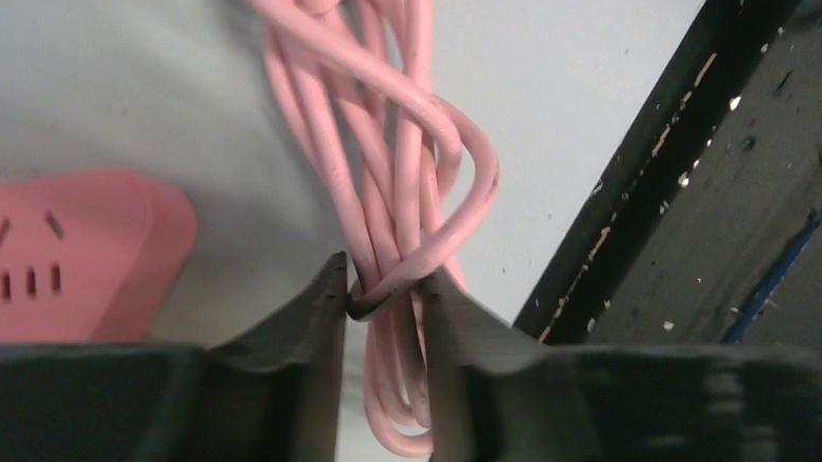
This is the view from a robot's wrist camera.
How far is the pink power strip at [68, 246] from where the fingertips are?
9.1 centimeters
